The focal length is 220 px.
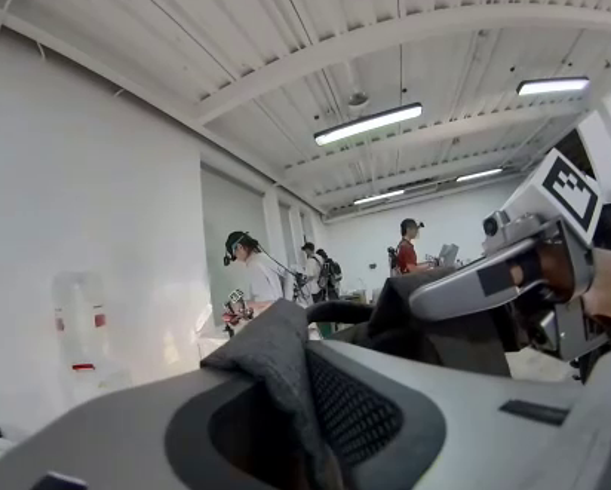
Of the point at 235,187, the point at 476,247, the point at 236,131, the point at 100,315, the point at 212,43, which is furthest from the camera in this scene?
the point at 476,247

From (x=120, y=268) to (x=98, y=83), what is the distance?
137.2cm

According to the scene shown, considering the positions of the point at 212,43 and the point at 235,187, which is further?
the point at 235,187

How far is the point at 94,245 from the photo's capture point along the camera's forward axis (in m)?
0.996

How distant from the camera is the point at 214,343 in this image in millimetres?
1536

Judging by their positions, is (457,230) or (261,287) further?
(457,230)

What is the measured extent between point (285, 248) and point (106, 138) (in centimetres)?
307.0

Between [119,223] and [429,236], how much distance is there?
5089mm

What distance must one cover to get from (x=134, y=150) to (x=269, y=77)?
3.888 ft

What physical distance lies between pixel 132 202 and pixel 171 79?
106.2cm

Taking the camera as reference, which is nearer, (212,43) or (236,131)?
(212,43)

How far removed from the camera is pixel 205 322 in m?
1.745

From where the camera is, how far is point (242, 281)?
101.51 inches

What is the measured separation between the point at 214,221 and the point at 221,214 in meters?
0.193

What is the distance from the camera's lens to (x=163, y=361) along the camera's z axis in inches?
50.65

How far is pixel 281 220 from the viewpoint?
381.3 cm

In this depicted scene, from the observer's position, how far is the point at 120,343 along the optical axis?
1.040m

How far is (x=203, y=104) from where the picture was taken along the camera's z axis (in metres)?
1.681

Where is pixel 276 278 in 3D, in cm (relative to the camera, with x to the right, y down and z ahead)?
(-18.5, 21.8, 143.5)

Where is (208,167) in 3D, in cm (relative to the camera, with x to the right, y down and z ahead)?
(-112.3, -90.6, 235.8)

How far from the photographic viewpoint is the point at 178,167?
175.0 cm

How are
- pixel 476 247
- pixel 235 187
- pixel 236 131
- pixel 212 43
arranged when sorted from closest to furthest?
pixel 212 43
pixel 236 131
pixel 235 187
pixel 476 247

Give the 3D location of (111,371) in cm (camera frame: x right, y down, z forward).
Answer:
(-88.7, 61.3, 75.7)
